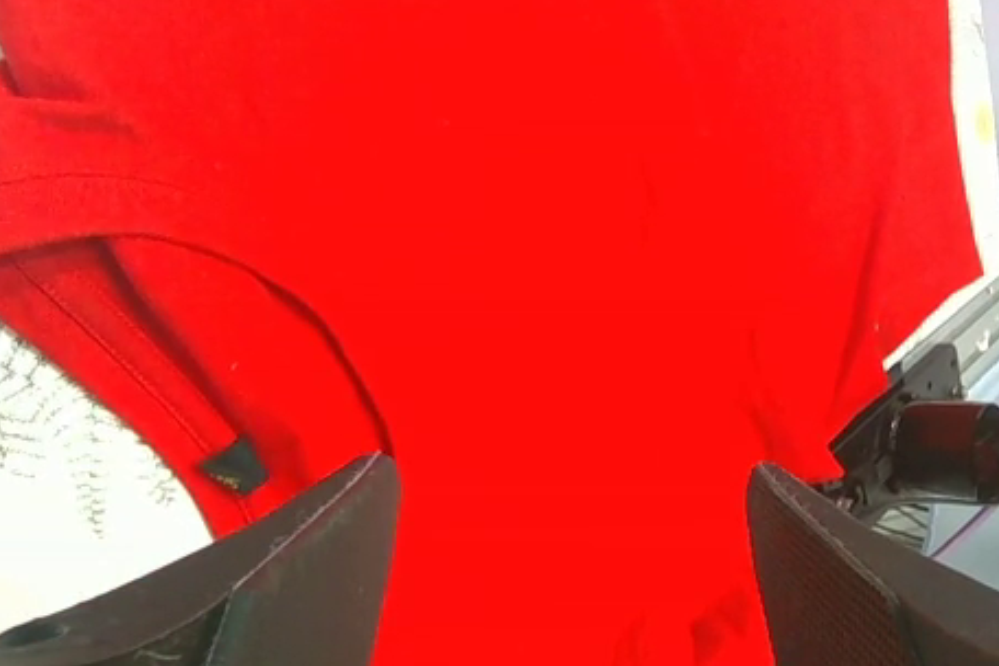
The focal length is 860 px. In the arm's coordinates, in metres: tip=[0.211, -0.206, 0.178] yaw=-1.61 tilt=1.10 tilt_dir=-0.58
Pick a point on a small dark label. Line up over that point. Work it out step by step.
Small dark label: at (235, 467)
Where the gripper would land: (203, 425)
Offset right in the picture ~ 0.010 m
Offset up in the picture ~ -0.014 m
Picture right, in the arm's axes = (cos(yaw), sin(yaw)) = (cos(-1.61), sin(-1.61)) = (-0.039, -0.999)
Picture up, in the arm's axes = (-sin(yaw), cos(yaw)) = (0.999, -0.039)
Move = offset right * picture right + offset up * picture up = 0.010 * (-0.039, -0.999) + (-0.014) * (0.999, -0.039) = (-0.014, -0.009) m
Goal = tip + move = (0.211, -0.206) + (-0.014, -0.009) = (0.197, -0.215) m
Distance to move = sqrt((-0.014)**2 + (-0.009)**2) = 0.017 m
Lined up before the move (within 0.02 m)? 0.017 < 0.02, so yes
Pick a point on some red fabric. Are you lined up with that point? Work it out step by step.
Red fabric: at (518, 165)
Where the gripper would land: (203, 425)
Offset right in the picture ~ 0.122 m
Offset up in the picture ~ 0.098 m
Picture right, in the arm's axes = (cos(yaw), sin(yaw)) = (cos(-1.61), sin(-1.61)) = (-0.039, -0.999)
Picture up, in the arm's axes = (-sin(yaw), cos(yaw)) = (0.999, -0.039)
Move = offset right * picture right + offset up * picture up = 0.122 * (-0.039, -0.999) + 0.098 * (0.999, -0.039) = (0.093, -0.126) m
Goal = tip + move = (0.211, -0.206) + (0.093, -0.126) = (0.304, -0.332) m
Distance to move = sqrt(0.093**2 + (-0.126)**2) = 0.157 m
Lined up (within 0.02 m)? 0.157 >= 0.02, so no
